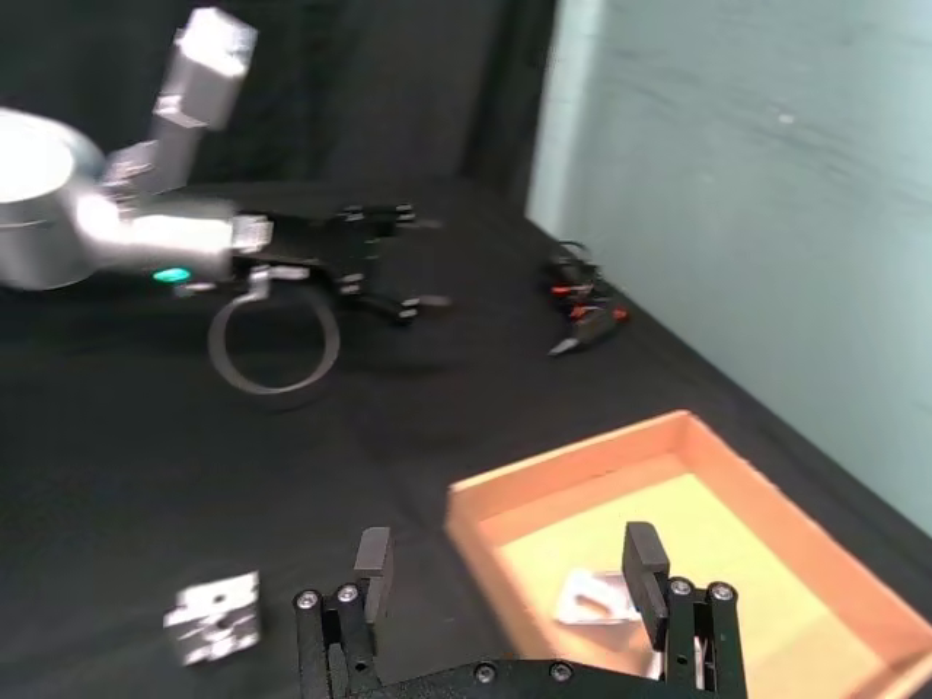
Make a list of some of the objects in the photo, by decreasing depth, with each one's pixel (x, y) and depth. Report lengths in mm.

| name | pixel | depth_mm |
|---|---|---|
| black and orange tool | [593, 309] | 564 |
| orange wooden tray | [816, 624] | 345 |
| silver metal part | [586, 597] | 338 |
| silver metal part | [47, 166] | 334 |
| silver metal part | [211, 621] | 264 |
| silver metal part | [485, 673] | 89 |
| silver metal part | [559, 672] | 88 |

